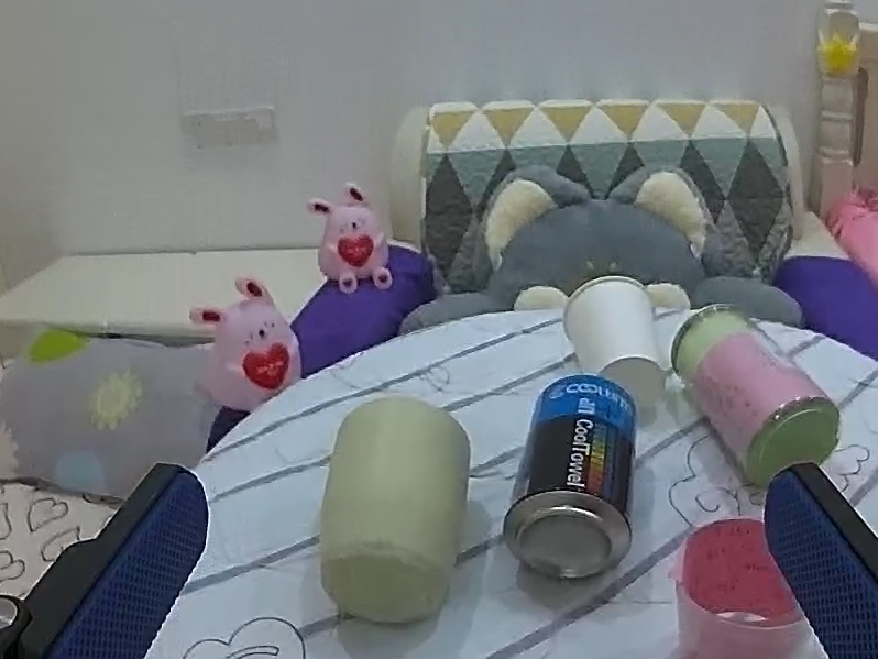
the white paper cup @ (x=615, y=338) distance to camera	459 millimeters
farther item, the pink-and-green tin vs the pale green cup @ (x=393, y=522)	the pink-and-green tin
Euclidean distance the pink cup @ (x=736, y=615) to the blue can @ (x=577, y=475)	108 millimeters
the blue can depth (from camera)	318 millimeters
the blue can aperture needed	59 millimeters
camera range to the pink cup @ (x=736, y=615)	235 millimeters
